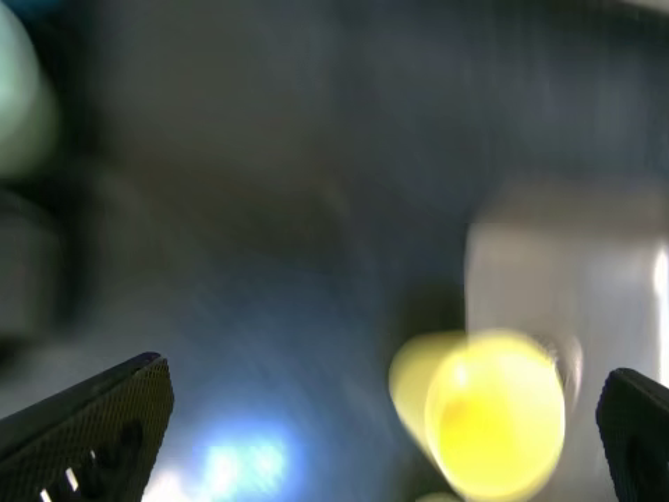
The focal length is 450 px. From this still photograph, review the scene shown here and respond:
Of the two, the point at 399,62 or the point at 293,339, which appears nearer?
the point at 293,339

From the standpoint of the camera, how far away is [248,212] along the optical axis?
0.291 metres

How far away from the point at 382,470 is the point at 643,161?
352mm

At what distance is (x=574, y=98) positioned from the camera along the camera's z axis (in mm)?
381

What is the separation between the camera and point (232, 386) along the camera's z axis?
0.895 feet

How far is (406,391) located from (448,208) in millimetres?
141

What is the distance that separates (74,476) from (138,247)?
0.207 meters

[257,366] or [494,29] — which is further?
[494,29]

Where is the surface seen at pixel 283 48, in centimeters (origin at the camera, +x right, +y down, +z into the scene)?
(-3.4, -14.0, 31.4)

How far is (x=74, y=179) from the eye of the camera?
0.266 m

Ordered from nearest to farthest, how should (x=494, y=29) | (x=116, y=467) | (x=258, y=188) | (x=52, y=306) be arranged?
(x=116, y=467), (x=52, y=306), (x=258, y=188), (x=494, y=29)

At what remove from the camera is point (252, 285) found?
285 millimetres

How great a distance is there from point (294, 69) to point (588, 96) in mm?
260

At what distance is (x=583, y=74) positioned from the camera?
375 mm

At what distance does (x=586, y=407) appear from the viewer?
0.340 meters

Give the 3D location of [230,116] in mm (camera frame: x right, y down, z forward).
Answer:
(-66, -87, 297)

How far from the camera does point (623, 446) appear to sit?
79mm
